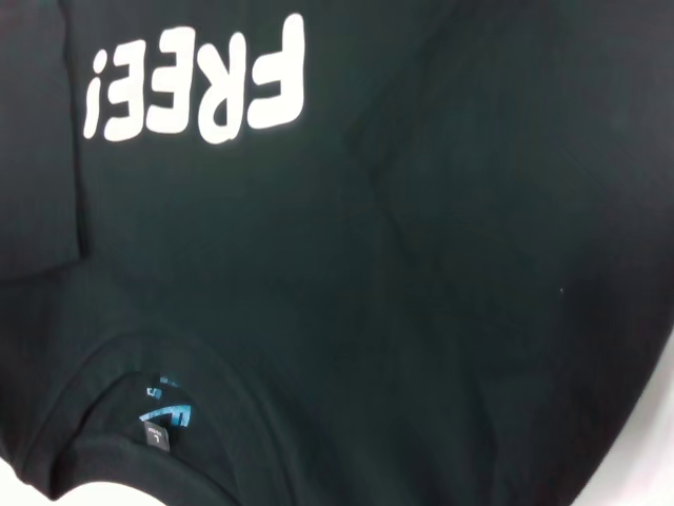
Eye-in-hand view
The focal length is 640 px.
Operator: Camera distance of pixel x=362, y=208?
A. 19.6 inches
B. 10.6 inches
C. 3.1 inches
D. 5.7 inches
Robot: B. 10.6 inches
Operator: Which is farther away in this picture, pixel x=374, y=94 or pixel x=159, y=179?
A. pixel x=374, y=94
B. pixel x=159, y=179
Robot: B. pixel x=159, y=179
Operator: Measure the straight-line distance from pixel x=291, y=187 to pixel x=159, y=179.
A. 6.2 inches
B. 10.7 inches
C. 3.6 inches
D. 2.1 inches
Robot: C. 3.6 inches
